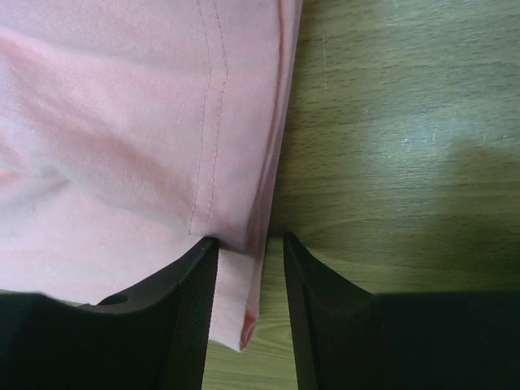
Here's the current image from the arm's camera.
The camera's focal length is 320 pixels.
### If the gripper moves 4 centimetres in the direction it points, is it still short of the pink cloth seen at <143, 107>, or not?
Nope

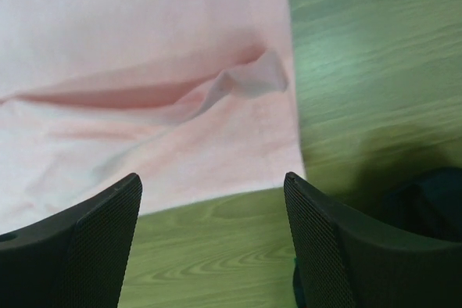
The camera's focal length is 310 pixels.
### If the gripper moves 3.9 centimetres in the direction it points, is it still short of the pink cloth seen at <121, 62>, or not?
Yep

